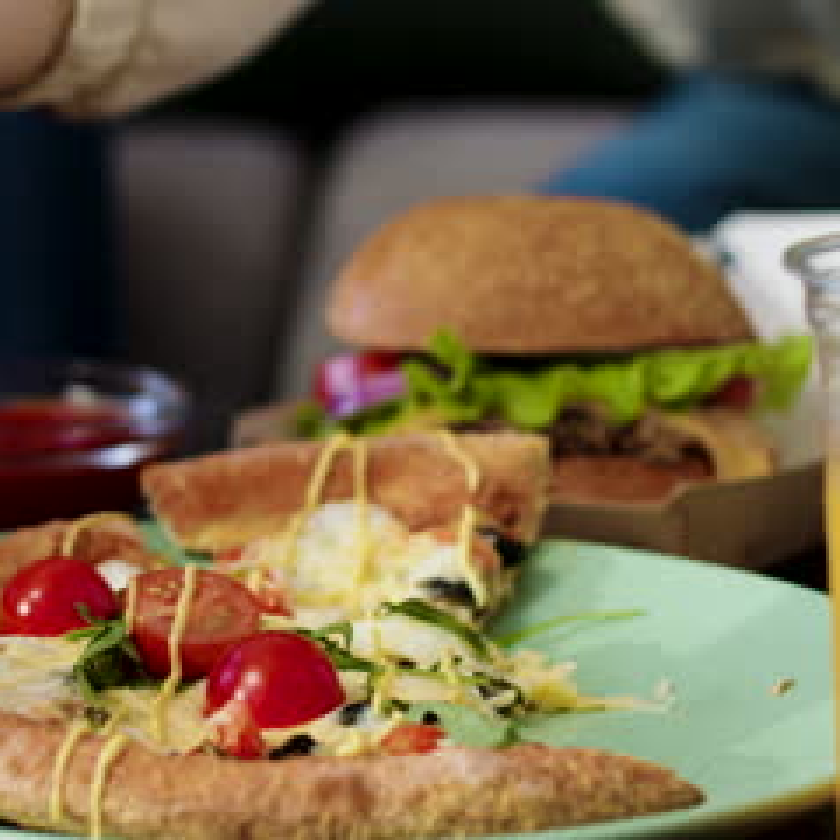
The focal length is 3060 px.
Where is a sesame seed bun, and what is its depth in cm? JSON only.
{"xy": [533, 281], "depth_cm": 90.7}
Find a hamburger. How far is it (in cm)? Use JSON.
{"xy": [558, 344], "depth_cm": 89.7}
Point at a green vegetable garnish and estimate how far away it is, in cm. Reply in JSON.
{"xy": [572, 386], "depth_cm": 89.0}
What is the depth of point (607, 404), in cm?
89.1
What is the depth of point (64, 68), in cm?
88.7
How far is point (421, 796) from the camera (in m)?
0.540
